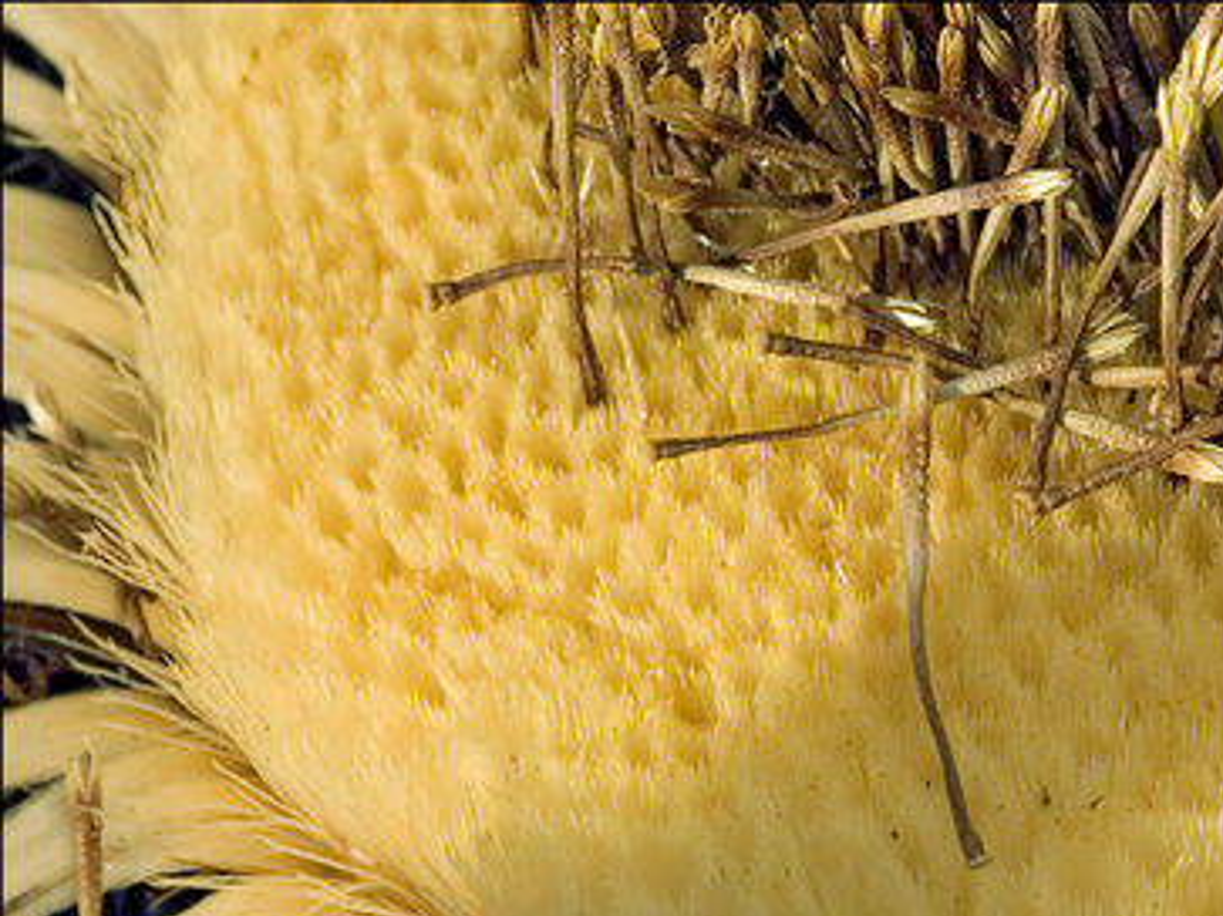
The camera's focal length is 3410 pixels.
The object referred to as the brown dried stem fragment at pixel x=918, y=597 is roughly 2 cm long.
